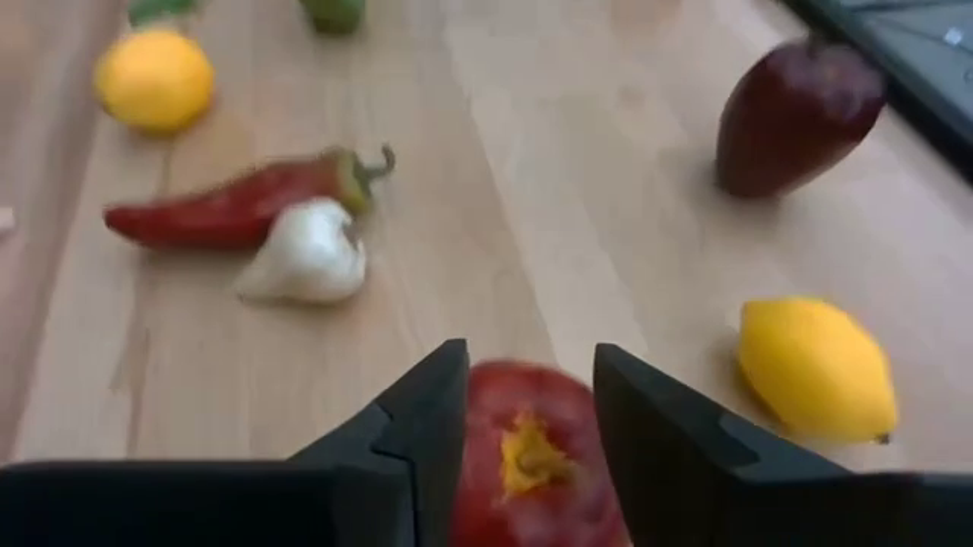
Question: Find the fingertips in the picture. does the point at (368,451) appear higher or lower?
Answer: Lower

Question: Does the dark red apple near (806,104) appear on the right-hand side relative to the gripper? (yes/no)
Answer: Yes

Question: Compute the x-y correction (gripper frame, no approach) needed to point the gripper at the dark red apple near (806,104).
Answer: Right 14.4 cm, up 5.0 cm

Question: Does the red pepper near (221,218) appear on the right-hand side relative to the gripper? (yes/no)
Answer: No

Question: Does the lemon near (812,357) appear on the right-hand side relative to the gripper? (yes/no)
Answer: Yes

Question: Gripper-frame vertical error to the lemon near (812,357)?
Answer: Down 4.5 cm

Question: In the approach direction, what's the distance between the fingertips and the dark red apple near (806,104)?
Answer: 16.0 cm

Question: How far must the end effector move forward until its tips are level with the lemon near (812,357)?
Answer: 7.8 cm

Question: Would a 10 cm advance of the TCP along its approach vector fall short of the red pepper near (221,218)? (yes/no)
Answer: Yes

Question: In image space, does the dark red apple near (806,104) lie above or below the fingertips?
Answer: Above

